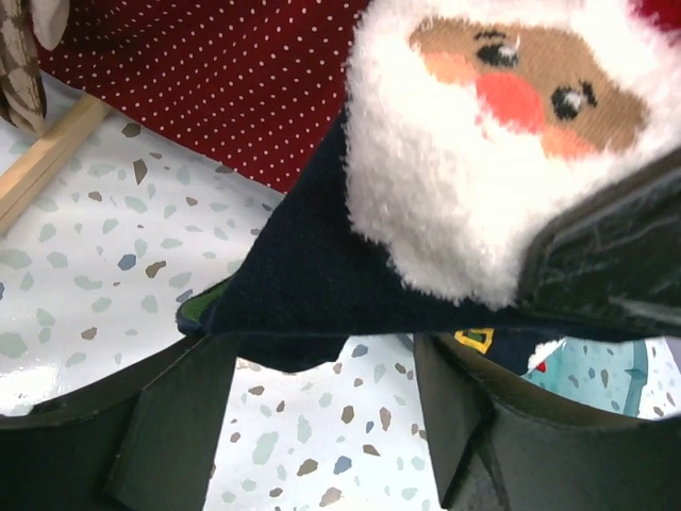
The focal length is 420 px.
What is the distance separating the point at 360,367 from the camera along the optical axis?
0.402 meters

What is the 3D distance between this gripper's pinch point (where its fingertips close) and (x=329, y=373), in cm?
25.1

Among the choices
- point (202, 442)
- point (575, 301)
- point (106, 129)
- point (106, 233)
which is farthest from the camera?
point (106, 129)

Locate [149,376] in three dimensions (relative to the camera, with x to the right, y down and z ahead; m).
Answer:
(-0.043, 0.026, 0.090)

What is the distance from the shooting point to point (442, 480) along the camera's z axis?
107 millimetres

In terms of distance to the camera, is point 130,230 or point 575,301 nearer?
point 575,301

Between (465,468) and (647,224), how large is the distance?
0.060 m

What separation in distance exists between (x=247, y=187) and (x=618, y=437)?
0.415 m

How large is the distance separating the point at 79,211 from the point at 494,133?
37.4 centimetres

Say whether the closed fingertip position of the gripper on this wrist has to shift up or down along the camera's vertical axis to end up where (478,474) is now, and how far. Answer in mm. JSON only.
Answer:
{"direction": "down", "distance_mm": 18}

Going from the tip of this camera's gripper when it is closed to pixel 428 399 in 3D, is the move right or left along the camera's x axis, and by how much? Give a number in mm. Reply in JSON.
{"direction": "right", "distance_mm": 32}

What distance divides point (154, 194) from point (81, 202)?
0.059 meters

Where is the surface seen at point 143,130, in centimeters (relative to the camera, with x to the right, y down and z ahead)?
(-19.7, -12.4, 39.8)

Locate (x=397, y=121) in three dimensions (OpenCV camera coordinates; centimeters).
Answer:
(0.8, -2.1, 6.4)

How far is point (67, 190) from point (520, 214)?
15.31 inches

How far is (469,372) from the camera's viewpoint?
0.094 meters

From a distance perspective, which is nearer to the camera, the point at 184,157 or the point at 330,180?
the point at 330,180

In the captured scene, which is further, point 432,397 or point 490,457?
point 432,397

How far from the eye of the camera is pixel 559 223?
2.45 inches

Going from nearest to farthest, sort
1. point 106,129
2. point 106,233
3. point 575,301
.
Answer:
point 575,301
point 106,233
point 106,129

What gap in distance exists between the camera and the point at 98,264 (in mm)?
334

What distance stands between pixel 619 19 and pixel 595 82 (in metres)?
0.011

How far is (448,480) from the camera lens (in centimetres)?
10.1

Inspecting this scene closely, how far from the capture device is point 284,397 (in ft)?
1.177

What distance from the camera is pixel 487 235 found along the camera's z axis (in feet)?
0.209

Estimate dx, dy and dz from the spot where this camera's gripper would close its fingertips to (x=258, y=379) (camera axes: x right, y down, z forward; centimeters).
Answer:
(-6.8, 7.9, 20.7)

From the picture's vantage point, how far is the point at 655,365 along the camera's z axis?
2.043 feet
